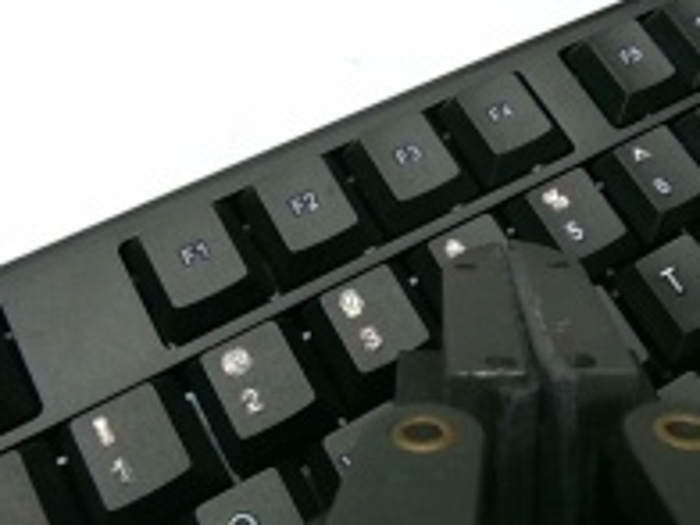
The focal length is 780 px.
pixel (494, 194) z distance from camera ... 13 cm.
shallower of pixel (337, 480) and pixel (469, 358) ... Pixel (469, 358).
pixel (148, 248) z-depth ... 12 cm.
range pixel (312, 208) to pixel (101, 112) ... 6 cm.
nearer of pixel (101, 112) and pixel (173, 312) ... Pixel (173, 312).
